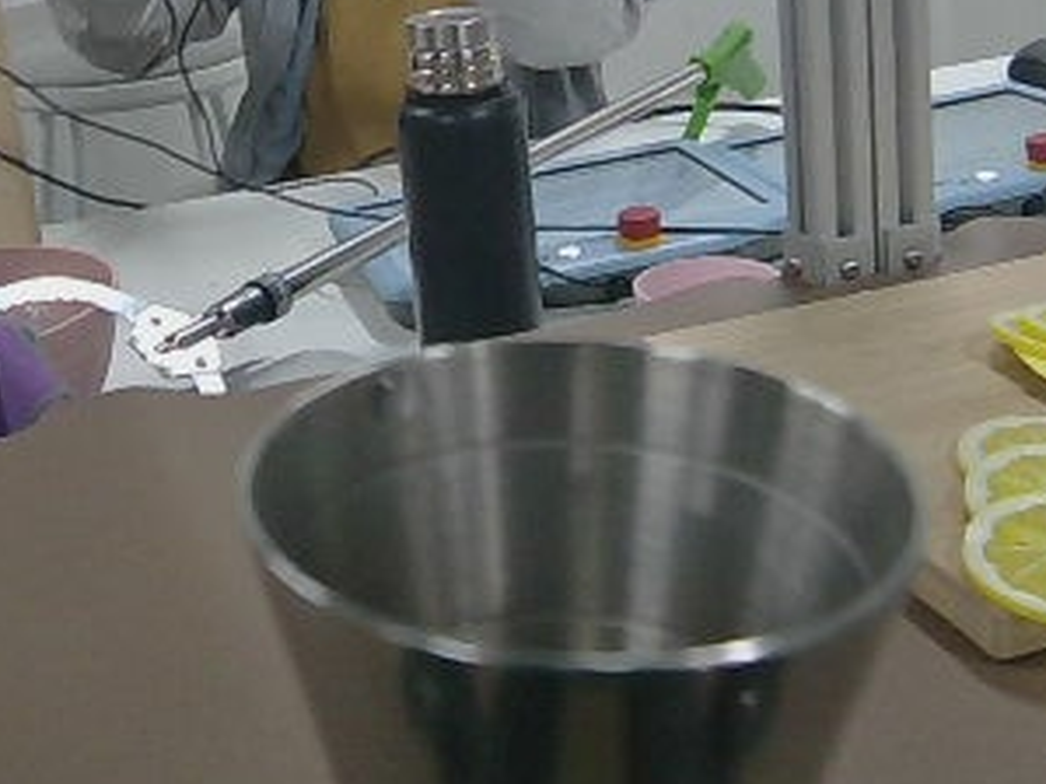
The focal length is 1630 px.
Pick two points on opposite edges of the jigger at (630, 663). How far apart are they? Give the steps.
True size: about 6.1 cm
Endpoints: (295, 663), (865, 663)
Apparent size = 865 - 295 = 570 px
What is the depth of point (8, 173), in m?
1.246
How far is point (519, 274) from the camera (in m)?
0.871
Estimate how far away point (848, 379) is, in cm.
61.6
